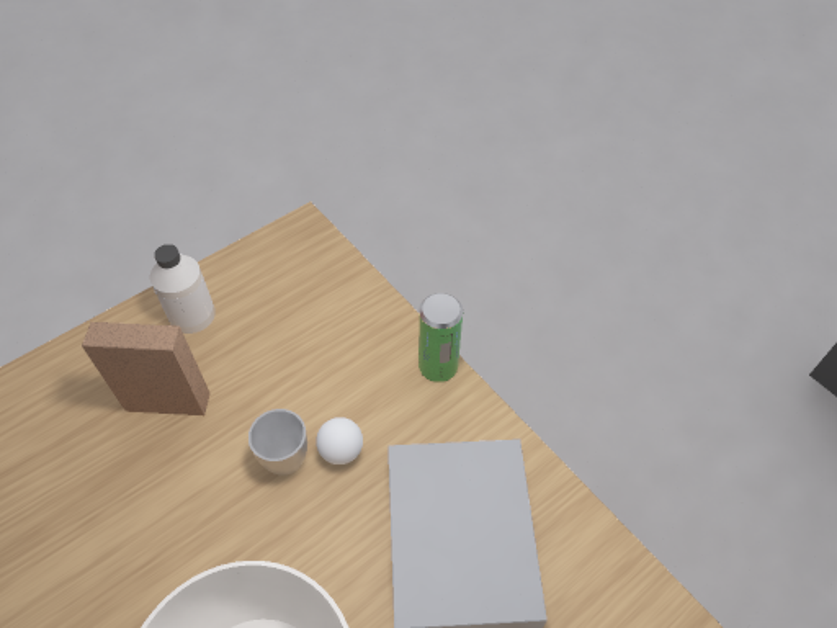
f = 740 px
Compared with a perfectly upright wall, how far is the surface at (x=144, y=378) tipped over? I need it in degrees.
0 degrees
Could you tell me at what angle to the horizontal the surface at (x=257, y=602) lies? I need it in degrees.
61 degrees
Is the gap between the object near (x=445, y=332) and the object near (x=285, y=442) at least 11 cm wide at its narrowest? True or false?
true
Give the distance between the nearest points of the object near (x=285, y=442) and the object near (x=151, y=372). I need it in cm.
9 cm
